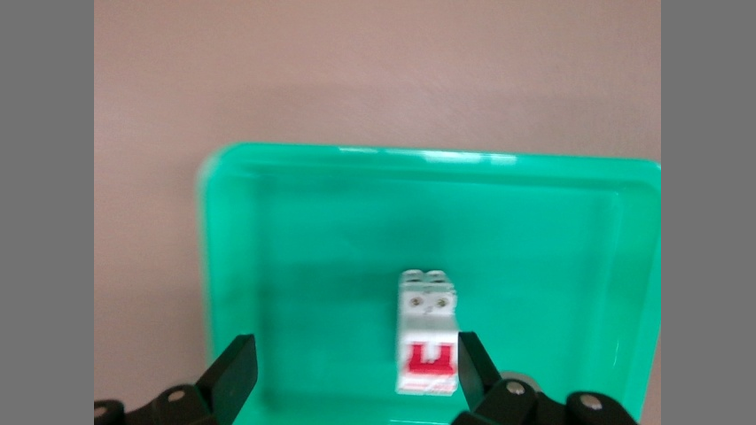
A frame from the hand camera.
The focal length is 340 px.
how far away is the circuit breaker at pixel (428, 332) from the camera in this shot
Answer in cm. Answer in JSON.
{"result_cm": 22.0}
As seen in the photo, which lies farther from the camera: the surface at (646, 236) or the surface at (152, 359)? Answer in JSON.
{"result": "surface at (152, 359)"}
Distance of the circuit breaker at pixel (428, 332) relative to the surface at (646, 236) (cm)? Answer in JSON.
{"result_cm": 17.4}
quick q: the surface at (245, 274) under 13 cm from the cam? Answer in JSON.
{"result": false}
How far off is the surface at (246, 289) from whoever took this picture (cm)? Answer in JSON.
{"result_cm": 27.7}
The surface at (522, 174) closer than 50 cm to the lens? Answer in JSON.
{"result": true}
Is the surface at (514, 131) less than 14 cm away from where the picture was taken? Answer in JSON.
{"result": false}
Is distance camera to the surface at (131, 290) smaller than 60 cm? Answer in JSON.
{"result": true}
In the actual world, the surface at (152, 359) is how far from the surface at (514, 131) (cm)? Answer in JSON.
{"result_cm": 35.9}
